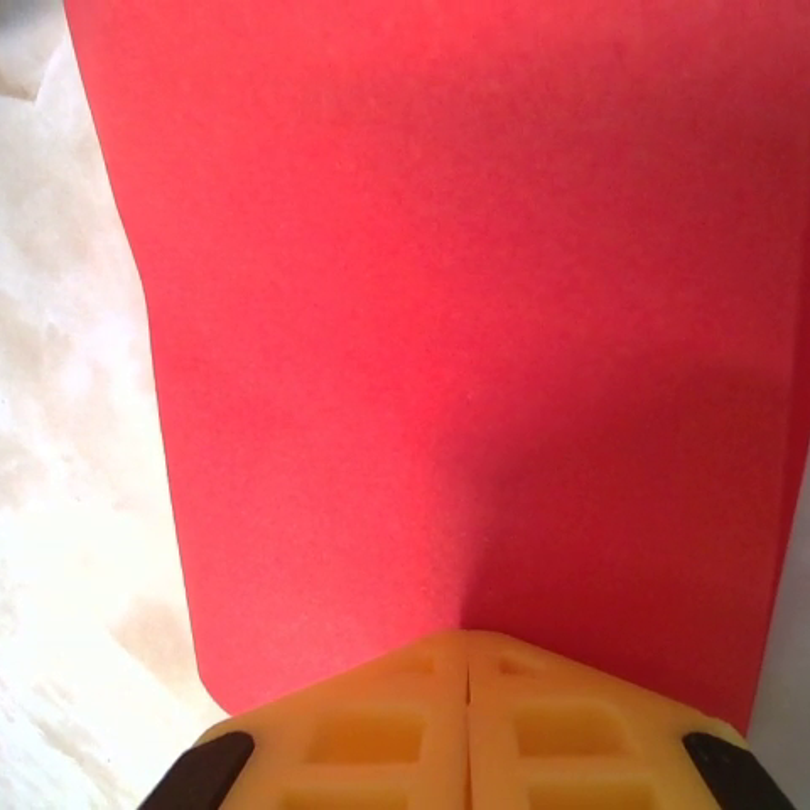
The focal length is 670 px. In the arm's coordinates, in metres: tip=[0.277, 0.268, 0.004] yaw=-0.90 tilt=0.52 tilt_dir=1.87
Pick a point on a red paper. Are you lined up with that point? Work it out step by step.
Red paper: at (471, 252)
Spot straight below the gripper: (474, 662)
Offset right in the image ≈ 0.002 m
Offset up in the image ≈ 0.056 m
Image right, in the arm's axes = (cos(yaw), sin(yaw)) = (cos(-0.90), sin(-0.90)) = (0.622, -0.783)
Image up, in the arm's axes = (-sin(yaw), cos(yaw)) = (0.783, 0.622)
Move = offset right × image right + offset up × image up = 0.002 × (0.622, -0.783) + 0.056 × (0.783, 0.622) = (0.045, 0.033) m
Target = tip + move = (0.277, 0.268) + (0.045, 0.033) = (0.322, 0.301) m
Length of the move = √(0.045² + 0.033²) = 0.056 m
Lined up (within 0.02 m)? 0.056 ≥ 0.02, so no
